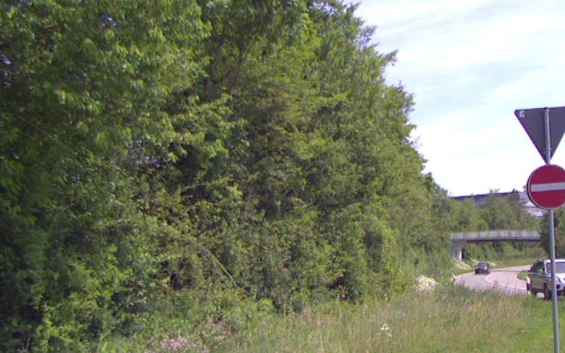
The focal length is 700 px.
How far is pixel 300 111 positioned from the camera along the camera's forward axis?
2013cm

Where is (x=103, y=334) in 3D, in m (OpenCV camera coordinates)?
(-2.75, 2.35, 10.74)

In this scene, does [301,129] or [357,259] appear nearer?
[301,129]

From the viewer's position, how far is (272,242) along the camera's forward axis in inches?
717

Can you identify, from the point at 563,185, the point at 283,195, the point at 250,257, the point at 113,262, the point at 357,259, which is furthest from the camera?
the point at 357,259

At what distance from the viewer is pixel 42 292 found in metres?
10.4

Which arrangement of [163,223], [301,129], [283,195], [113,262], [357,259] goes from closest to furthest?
[113,262] < [163,223] < [283,195] < [301,129] < [357,259]

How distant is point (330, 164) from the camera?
22271 millimetres

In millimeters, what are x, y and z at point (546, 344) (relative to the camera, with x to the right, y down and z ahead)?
(4399, 2666, 11261)

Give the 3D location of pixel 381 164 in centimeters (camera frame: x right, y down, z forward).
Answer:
(372, -42, 2614)

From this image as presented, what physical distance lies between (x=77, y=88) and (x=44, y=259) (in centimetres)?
282

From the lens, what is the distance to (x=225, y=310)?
15.6 meters

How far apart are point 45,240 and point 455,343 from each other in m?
6.31

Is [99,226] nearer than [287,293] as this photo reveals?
Yes

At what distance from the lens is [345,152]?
2477 cm

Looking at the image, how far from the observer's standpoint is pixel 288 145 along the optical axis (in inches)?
754

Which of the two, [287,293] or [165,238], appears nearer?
[165,238]

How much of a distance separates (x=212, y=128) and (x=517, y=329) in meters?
8.33

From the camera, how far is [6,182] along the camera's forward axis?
9.47 meters

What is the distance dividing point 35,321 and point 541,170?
25.0 ft

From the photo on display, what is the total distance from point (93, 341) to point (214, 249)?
568 cm

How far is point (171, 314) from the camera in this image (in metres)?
14.7

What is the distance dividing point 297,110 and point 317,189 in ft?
9.89
